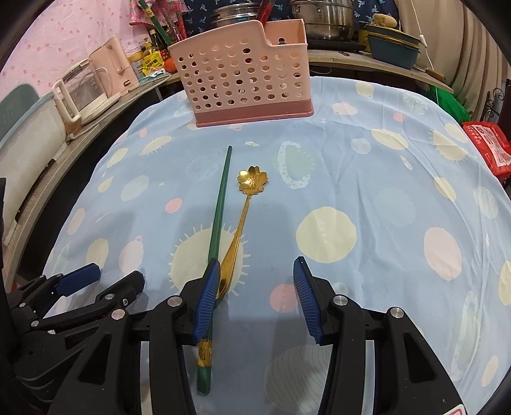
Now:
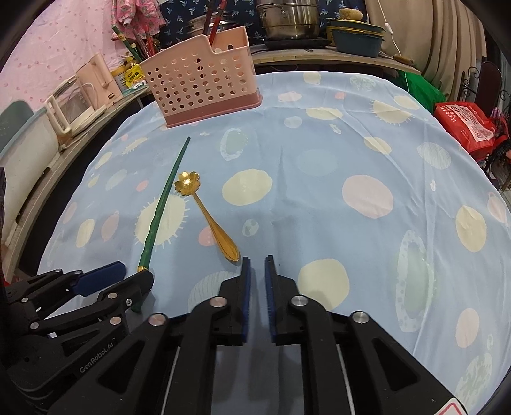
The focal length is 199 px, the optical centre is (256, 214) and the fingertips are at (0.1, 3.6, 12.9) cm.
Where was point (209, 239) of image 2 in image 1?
[284, 304]
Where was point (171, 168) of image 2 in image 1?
[217, 187]
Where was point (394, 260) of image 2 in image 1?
[458, 323]
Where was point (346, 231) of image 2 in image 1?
[428, 296]
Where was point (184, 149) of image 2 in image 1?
[228, 161]
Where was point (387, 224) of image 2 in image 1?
[456, 285]
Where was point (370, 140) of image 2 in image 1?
[439, 182]
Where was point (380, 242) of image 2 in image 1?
[451, 305]
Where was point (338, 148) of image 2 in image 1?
[413, 190]
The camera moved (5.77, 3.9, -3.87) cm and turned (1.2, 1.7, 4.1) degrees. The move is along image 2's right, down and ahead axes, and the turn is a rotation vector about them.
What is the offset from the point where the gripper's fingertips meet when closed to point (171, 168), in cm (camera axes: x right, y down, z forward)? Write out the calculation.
In image 1: (217, 187)
Lens distortion: too large to triangulate
Depth ≈ 23.0 cm
Right of the camera ≈ -10.8 cm
Down from the camera ≈ -5.9 cm
Offset = (right, down, depth) - fingertips = (-10.8, -5.9, 23.0) - (0.1, 3.6, 12.9) = (-10.9, -9.5, 10.1) cm
Is that point where the fingertips would close? no
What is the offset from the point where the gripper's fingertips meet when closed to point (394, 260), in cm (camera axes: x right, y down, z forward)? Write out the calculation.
In image 1: (458, 323)
Lens distortion: too large to triangulate
Depth ≈ 11.0 cm
Right of the camera ≈ 9.4 cm
Down from the camera ≈ 3.2 cm
Offset = (right, down, depth) - fingertips = (9.4, 3.2, 11.0) - (0.1, 3.6, 12.9) = (9.3, -0.4, -1.9) cm
Is that point where the fingertips would close? no
